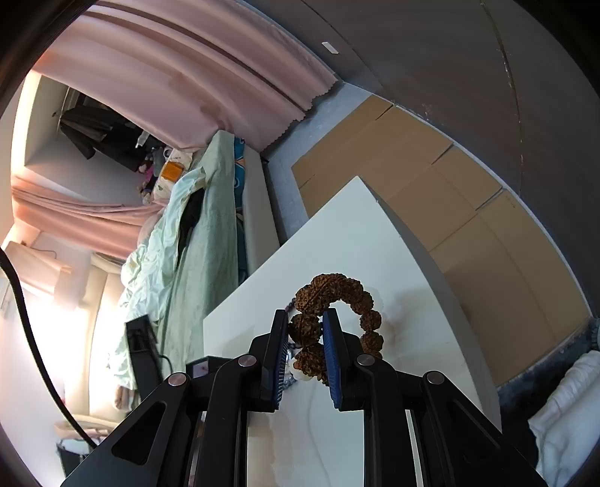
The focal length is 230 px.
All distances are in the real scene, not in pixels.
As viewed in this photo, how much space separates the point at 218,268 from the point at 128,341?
468mm

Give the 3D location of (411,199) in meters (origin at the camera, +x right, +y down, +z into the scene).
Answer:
(0.357, -0.193, 0.690)

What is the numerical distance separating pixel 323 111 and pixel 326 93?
0.24 m

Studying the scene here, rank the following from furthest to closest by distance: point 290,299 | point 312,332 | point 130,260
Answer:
point 130,260 → point 290,299 → point 312,332

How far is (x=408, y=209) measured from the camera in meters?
0.69

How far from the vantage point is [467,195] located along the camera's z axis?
0.54m

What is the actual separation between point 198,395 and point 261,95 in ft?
5.15

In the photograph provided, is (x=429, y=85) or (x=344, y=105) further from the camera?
(x=344, y=105)

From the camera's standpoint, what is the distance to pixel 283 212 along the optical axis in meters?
1.21

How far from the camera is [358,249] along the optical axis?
0.799 ft

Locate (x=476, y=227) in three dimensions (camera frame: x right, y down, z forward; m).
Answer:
(0.478, -0.083, 0.503)

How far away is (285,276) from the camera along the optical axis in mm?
321

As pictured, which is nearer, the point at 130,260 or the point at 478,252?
the point at 478,252

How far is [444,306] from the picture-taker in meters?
0.17

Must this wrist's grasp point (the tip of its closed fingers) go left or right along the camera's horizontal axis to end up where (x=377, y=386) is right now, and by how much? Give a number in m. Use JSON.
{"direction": "right", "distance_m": 0.022}

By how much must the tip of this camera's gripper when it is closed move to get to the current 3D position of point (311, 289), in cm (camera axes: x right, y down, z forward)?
(0.3, -1.9, -0.3)

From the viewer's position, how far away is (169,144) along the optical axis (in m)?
1.17

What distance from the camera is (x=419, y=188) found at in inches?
26.64

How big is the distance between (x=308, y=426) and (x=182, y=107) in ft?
5.36

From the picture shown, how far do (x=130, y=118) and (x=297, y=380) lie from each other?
1645 millimetres

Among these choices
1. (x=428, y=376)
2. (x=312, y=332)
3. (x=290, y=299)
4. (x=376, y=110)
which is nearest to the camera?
(x=428, y=376)

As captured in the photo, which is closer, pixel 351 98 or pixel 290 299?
pixel 290 299

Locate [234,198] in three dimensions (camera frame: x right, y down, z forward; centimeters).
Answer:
(-29.3, -25.4, 93.3)

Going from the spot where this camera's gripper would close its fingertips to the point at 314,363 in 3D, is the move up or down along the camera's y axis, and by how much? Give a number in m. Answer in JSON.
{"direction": "down", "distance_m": 0.020}

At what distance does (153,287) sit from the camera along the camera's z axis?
0.81 m

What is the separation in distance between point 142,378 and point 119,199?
2.36 meters

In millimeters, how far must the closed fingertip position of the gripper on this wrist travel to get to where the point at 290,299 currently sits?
171
